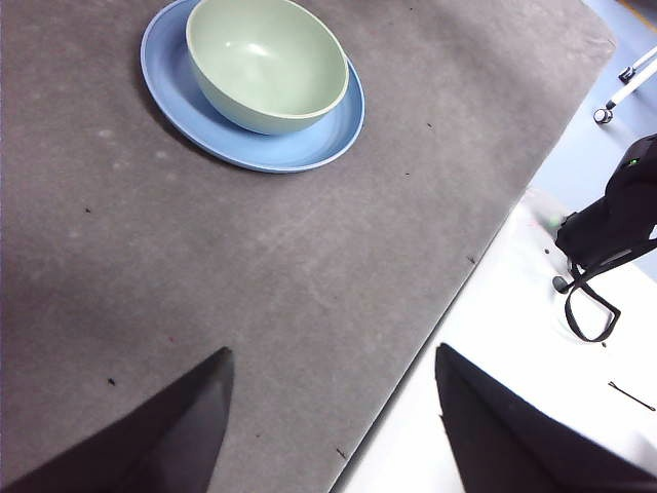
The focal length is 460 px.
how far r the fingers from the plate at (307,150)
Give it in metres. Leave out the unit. 0.33
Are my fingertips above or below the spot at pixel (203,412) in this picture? Above
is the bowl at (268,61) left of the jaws Yes
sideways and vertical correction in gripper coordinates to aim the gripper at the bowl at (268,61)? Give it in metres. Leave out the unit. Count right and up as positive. [-0.07, 0.08]
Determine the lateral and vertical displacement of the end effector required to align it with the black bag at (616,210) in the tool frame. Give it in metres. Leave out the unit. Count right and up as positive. [0.26, -0.05]
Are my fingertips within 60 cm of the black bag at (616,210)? Yes
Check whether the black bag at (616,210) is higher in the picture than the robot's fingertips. Yes
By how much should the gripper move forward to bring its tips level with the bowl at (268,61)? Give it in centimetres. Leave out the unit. 39
